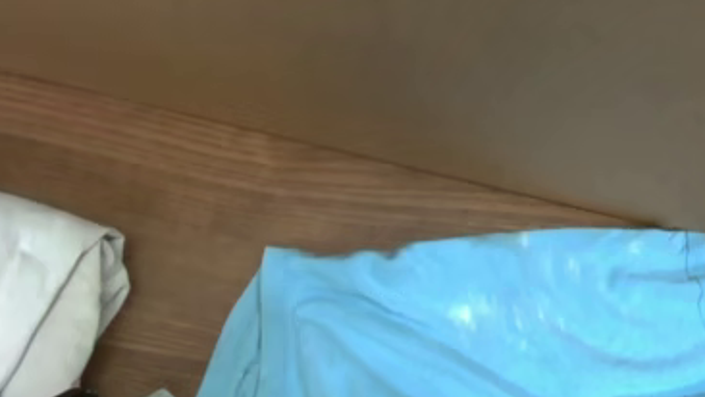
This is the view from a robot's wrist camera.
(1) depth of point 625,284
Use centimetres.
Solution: It's roughly 42.7 centimetres from the lens.
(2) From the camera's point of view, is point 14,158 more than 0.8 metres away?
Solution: No.
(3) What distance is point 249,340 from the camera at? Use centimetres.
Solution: 40.5 centimetres from the camera.
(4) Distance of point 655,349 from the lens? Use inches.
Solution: About 16.2 inches from the camera.
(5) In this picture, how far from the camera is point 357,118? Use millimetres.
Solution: 402 millimetres or so.
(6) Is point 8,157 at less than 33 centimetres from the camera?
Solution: No.
